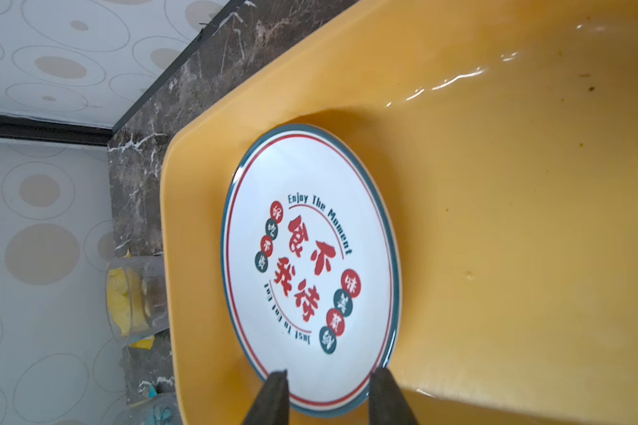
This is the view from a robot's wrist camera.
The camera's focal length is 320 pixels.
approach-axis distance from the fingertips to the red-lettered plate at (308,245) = 15.0 cm.
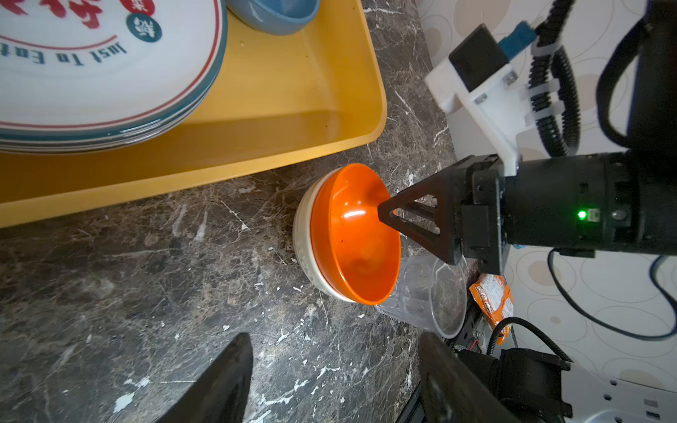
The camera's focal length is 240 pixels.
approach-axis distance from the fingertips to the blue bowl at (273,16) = 19.4 cm.
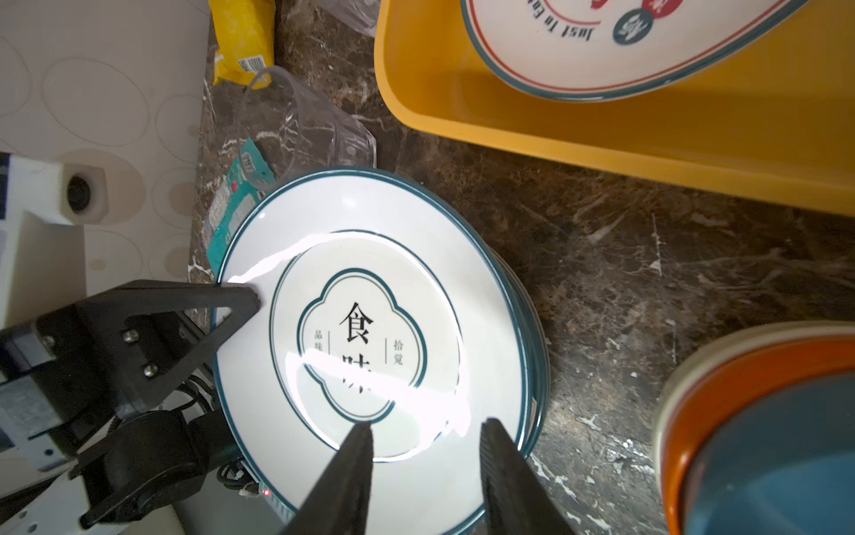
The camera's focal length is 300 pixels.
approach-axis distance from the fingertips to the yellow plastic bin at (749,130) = 10.0 cm.
